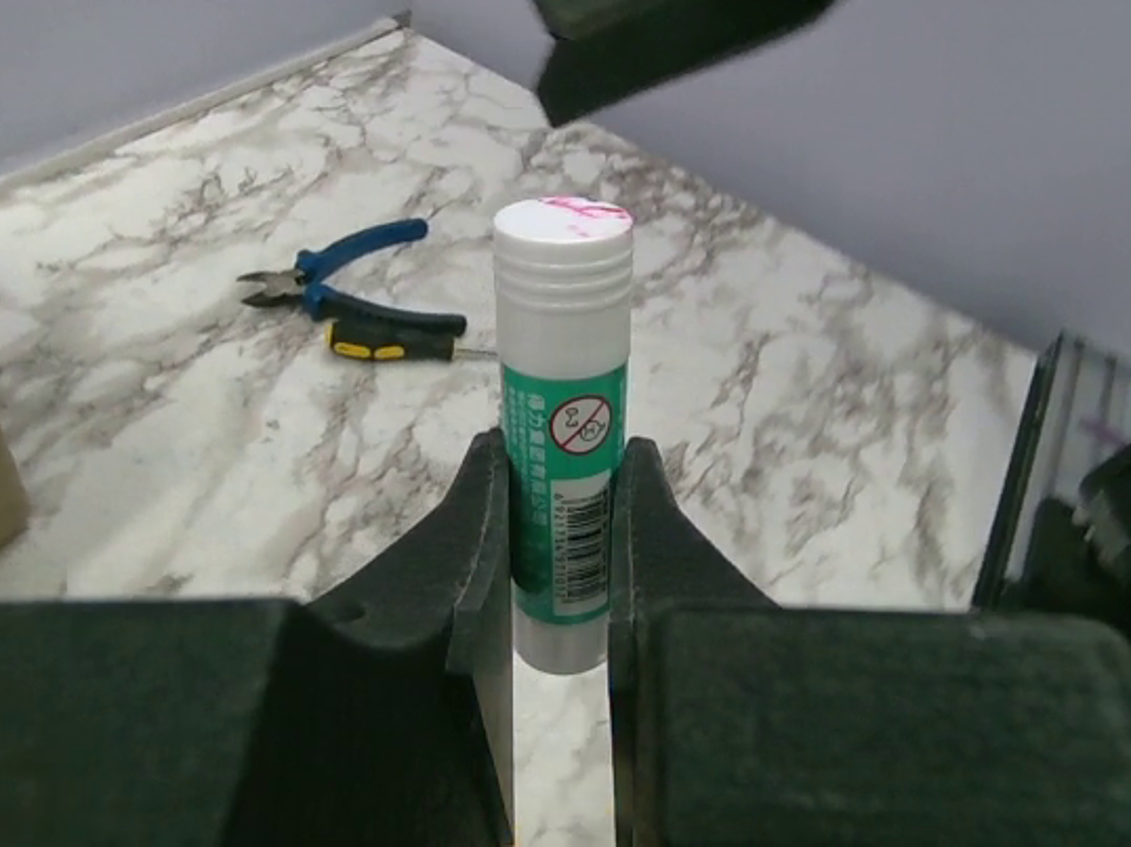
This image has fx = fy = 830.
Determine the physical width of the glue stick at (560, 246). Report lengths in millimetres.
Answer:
about 18 mm
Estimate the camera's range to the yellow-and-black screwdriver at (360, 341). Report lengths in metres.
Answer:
about 0.537 m
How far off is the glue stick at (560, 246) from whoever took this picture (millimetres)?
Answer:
about 109 mm
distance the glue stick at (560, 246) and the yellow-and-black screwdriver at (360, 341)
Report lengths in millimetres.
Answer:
about 456 mm
